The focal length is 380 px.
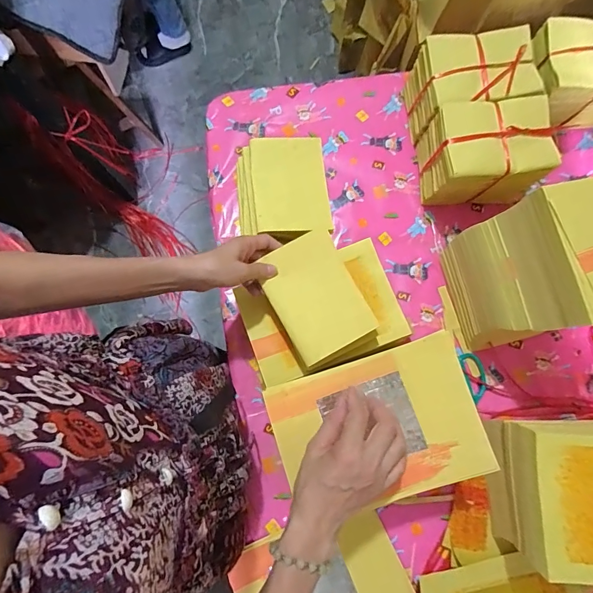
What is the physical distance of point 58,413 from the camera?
0.222 metres

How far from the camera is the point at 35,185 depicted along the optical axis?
177.3 centimetres

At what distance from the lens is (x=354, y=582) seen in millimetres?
557

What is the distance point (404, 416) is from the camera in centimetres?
45.3

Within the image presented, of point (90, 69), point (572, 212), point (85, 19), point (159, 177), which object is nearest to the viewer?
point (572, 212)

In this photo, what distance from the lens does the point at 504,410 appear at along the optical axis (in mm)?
610

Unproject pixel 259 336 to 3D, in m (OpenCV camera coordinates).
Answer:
(-0.054, 0.058, 0.560)

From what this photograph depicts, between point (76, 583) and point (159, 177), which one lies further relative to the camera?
point (159, 177)

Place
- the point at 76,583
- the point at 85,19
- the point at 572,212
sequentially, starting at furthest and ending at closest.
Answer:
the point at 85,19
the point at 572,212
the point at 76,583

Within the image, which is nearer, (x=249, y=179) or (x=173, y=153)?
(x=249, y=179)

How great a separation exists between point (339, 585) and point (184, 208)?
50.97 inches

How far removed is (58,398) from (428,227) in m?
0.616

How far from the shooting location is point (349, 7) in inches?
53.61

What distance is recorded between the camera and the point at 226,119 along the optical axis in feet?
2.333

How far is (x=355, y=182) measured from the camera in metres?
0.690

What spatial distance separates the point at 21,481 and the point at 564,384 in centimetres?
71.5

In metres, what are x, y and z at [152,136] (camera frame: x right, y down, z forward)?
(-0.564, -0.628, 1.488)

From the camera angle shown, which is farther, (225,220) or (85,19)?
(85,19)

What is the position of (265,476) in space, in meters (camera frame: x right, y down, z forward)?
(-0.048, 0.280, 0.591)

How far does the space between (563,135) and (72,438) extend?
2.858 ft

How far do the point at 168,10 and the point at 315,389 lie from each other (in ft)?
5.375

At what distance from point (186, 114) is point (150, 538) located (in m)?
1.624

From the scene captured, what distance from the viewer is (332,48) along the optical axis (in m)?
1.601
